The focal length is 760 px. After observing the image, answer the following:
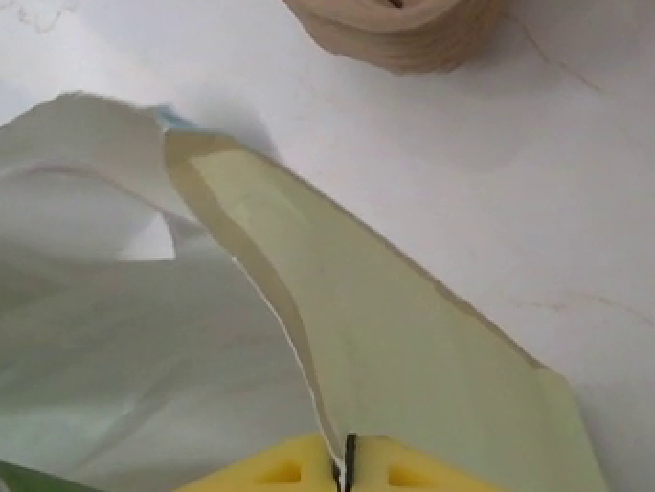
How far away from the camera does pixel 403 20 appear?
1.017 feet

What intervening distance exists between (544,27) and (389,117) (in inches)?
3.61

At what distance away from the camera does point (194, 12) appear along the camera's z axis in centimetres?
47.3

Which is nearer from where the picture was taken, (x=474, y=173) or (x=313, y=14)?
(x=313, y=14)

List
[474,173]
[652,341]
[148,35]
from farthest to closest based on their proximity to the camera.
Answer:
[148,35] > [474,173] > [652,341]

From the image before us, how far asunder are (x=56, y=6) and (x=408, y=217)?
31.5cm

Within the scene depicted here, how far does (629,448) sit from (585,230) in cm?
9.6

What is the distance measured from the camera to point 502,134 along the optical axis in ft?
1.222

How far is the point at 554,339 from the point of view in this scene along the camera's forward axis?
0.338 metres

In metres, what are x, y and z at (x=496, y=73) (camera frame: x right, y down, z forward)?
(0.087, -0.089, 0.383)

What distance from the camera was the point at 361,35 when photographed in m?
0.325

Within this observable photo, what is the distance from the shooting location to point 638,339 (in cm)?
32.4

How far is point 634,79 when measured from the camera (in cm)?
35.4

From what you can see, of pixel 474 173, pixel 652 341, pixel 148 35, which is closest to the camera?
pixel 652 341

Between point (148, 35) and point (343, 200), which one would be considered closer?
point (343, 200)

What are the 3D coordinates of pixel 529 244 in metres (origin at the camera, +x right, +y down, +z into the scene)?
(0.095, -0.001, 0.353)

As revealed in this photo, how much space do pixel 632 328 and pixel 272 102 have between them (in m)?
0.228

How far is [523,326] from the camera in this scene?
1.131ft

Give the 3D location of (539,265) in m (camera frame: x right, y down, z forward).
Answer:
(0.098, 0.009, 0.349)

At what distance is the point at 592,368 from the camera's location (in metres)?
0.329

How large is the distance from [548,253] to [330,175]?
0.123 metres

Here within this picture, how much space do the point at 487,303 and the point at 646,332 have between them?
0.070m
